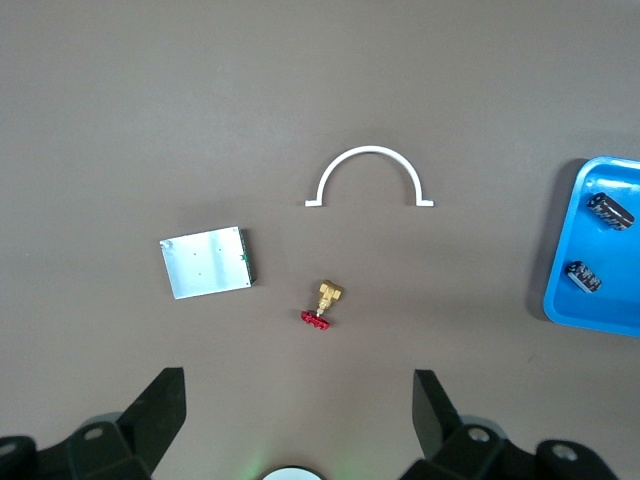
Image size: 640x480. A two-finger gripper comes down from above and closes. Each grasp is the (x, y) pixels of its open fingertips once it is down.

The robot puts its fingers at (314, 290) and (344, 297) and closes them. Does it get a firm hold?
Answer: Yes

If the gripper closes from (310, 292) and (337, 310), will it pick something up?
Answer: Yes

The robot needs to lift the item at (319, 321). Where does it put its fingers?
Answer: [[313, 297], [333, 309]]

